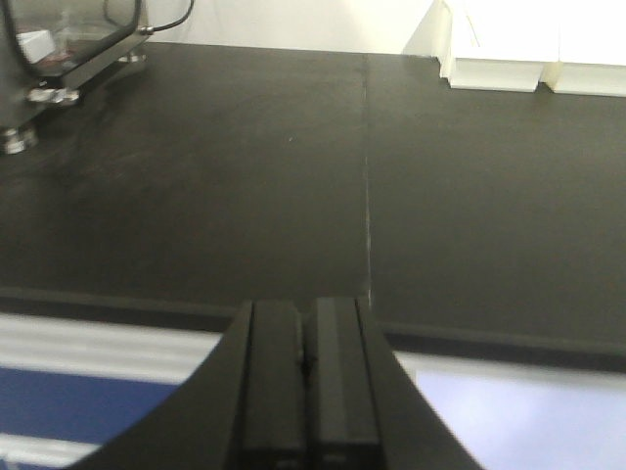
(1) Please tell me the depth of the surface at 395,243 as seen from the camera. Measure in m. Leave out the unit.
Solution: 0.410
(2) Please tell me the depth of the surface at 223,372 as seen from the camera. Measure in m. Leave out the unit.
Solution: 0.087
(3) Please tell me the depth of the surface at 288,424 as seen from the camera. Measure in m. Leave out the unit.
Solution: 0.077
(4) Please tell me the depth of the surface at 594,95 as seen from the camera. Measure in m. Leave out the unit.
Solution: 0.755
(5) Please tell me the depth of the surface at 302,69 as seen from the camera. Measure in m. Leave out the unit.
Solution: 0.843
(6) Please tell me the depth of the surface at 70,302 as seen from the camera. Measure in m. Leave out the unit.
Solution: 0.348
